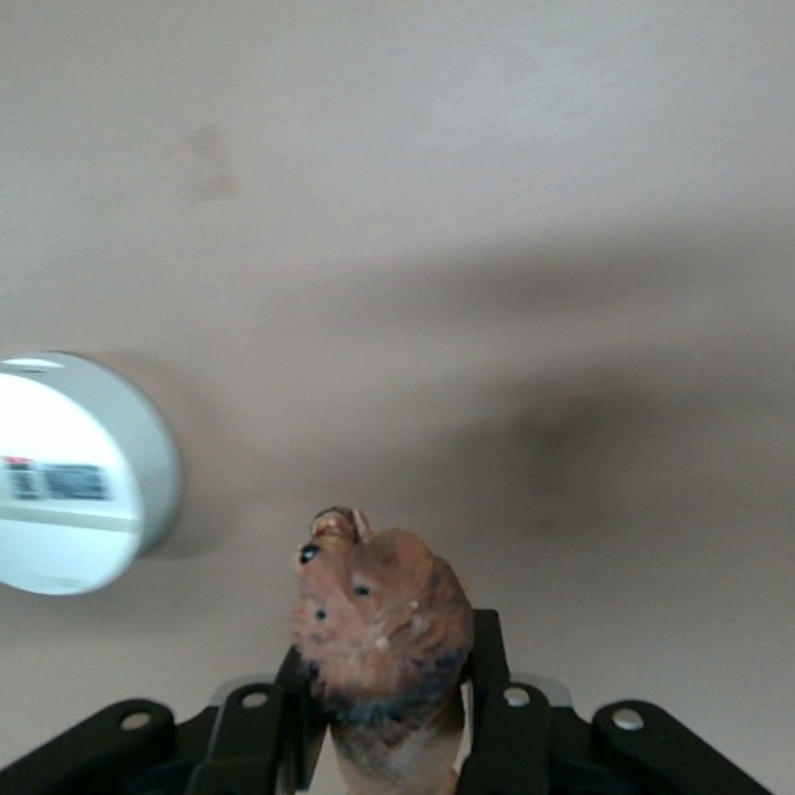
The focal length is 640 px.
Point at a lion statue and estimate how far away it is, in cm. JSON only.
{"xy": [381, 640], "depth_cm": 11.5}
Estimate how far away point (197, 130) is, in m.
0.269
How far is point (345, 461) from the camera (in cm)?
31.3
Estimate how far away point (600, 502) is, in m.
0.301
